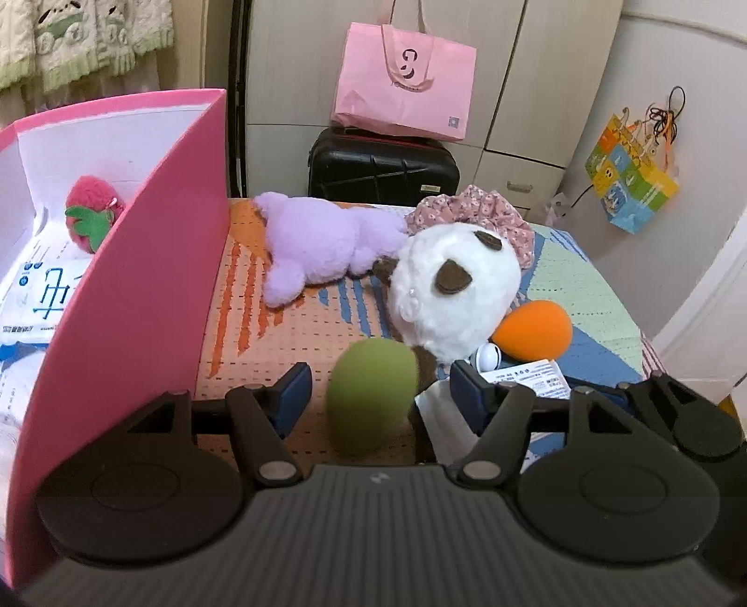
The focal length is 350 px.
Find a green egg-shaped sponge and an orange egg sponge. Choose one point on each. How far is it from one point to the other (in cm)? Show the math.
Green egg-shaped sponge: at (370, 397), depth: about 13.9 cm
Orange egg sponge: at (536, 329), depth: about 18.4 cm
Difference in the image plane: about 9.6 cm
Depth difference = 18.4 - 13.9 = 4.5 cm
Distance = sqrt(difference in the image plane^2 + depth difference^2) = sqrt(9.6^2 + 4.5^2) = 10.6 cm
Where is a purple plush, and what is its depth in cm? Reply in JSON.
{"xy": [317, 243], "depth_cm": 20.6}
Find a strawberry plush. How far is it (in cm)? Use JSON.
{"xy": [91, 216], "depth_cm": 17.2}
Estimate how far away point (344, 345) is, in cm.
19.4
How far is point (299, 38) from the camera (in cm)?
67.6
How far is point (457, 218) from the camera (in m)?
0.249
